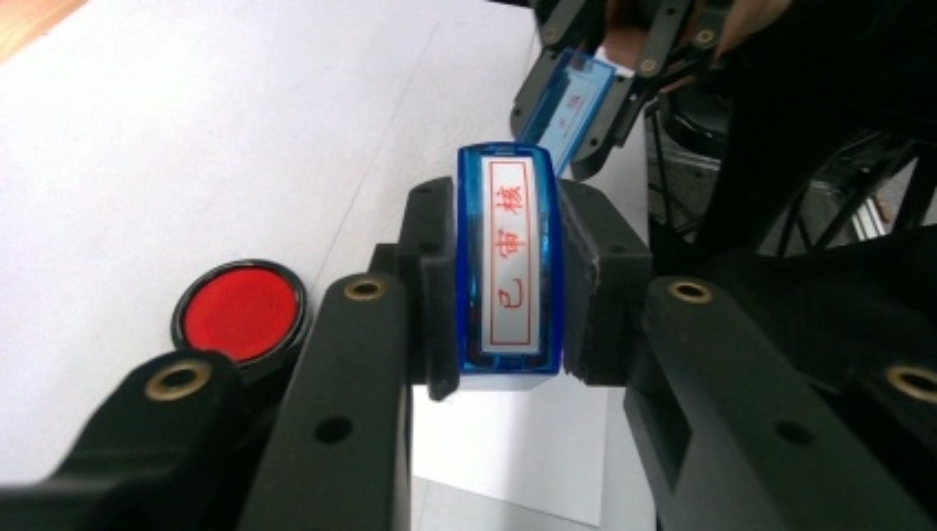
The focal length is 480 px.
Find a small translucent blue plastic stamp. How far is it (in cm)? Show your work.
Location: (571, 100)
Opposite edges: (541, 98), (588, 123)
Apparent size = √((588 - 541)² + (123 - 98)²) = 53 px
True size ≈ 2.1 cm
Depth = focal length × true size / apparent size = 480 × 2.1 / 53 = 19.0 cm
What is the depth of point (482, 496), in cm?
22.3
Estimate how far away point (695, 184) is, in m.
1.251
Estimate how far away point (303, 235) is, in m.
0.299
